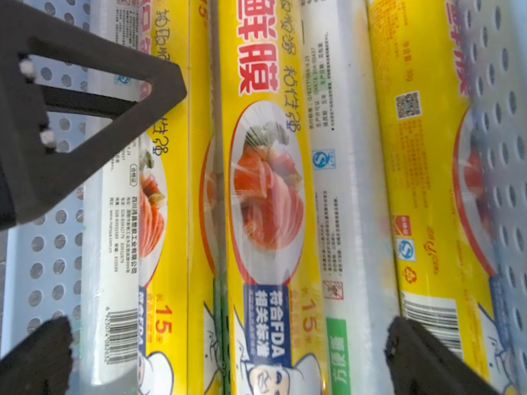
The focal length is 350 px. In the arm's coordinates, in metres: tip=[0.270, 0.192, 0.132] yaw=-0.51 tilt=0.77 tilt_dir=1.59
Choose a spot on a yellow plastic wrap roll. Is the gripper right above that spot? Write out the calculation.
Yellow plastic wrap roll: pixel (280, 389)
Where the gripper would land: (273, 309)
Gap right in the picture ~ 0.001 m
Gap up in the picture ~ -0.027 m
Picture right, in the arm's axes = (cos(yaw), sin(yaw)) = (cos(-0.51), sin(-0.51)) = (0.873, -0.488)
Picture up, in the arm's axes = (-sin(yaw), cos(yaw)) = (0.488, 0.873)
Move = gap right * picture right + gap up * picture up = 0.001 * (0.873, -0.488) + (-0.027) * (0.488, 0.873) = (-0.012, -0.024) m
Target = tip + move = (0.270, 0.192) + (-0.012, -0.024) = (0.258, 0.168) m
Length of the move = sqrt((-0.012)**2 + (-0.024)**2) = 0.027 m
Lined up (within 0.02 m)? 0.027 >= 0.02, so no
